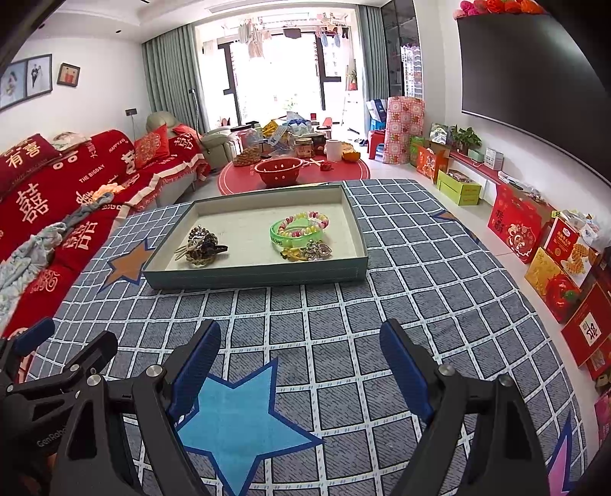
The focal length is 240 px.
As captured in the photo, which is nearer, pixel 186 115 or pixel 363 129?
pixel 186 115

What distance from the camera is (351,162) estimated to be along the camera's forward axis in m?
1.012

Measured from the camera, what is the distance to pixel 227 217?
0.420m

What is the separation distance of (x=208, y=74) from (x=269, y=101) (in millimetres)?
1406

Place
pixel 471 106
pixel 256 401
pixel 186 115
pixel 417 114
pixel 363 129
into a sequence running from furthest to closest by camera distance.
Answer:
1. pixel 363 129
2. pixel 186 115
3. pixel 417 114
4. pixel 471 106
5. pixel 256 401

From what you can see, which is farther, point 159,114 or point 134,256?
point 159,114

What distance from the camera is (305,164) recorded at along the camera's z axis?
1.006 meters

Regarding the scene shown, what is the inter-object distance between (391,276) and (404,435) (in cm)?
18.3

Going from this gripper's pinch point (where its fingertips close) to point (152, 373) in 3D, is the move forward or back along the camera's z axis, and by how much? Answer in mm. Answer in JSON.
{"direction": "back", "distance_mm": 64}

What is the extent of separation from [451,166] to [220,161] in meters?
2.377

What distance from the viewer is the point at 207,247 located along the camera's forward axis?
313mm

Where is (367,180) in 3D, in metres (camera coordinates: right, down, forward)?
(0.155, -0.184, 0.500)

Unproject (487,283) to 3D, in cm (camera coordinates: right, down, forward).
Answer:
(24.5, 2.9, 23.3)

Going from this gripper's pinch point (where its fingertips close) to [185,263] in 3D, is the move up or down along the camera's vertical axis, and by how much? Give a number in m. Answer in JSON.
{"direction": "up", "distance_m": 0.033}

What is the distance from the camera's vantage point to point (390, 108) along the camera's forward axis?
2.021m

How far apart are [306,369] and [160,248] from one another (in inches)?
10.88

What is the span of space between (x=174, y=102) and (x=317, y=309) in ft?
11.980

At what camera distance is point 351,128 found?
149.56 inches

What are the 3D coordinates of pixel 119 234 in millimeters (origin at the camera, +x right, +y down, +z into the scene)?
(-442, -66, 453)

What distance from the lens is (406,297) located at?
0.240m

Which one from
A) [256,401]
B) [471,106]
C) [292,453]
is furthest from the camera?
[471,106]

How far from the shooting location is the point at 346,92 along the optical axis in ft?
12.028

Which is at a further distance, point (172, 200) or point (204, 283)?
point (172, 200)

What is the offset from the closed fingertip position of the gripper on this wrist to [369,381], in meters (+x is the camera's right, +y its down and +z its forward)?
(0.059, 0.067, 0.046)

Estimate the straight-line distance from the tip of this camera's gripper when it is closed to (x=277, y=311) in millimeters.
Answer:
121

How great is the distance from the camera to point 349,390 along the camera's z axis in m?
0.171

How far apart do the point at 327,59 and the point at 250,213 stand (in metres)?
4.856
